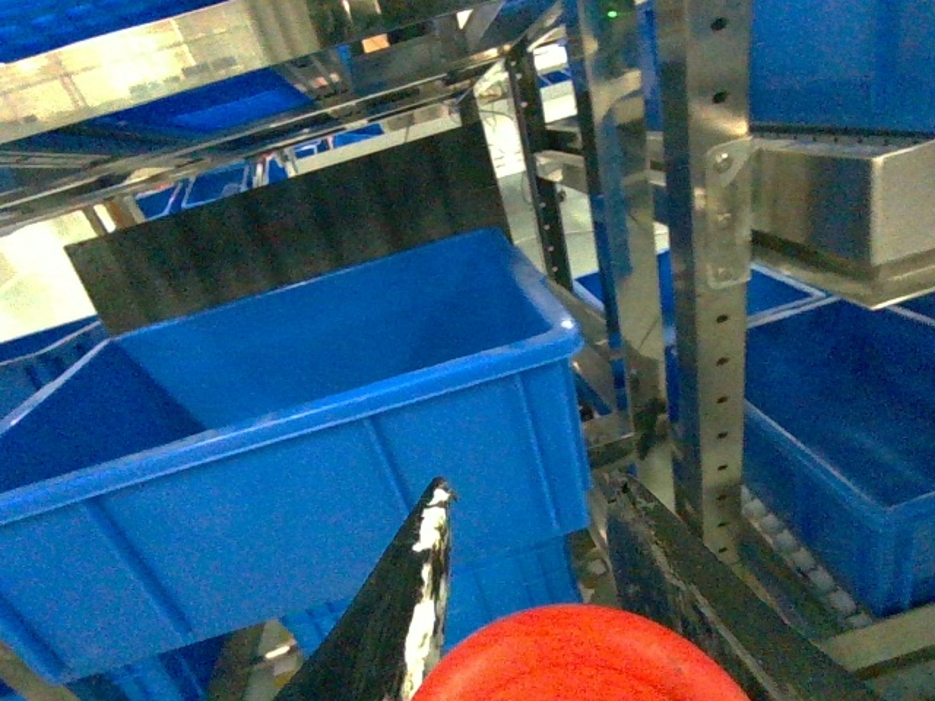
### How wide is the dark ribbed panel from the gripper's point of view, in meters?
0.108

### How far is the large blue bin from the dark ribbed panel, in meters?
0.371

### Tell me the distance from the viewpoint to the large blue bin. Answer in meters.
0.361

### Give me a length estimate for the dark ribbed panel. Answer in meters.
0.476

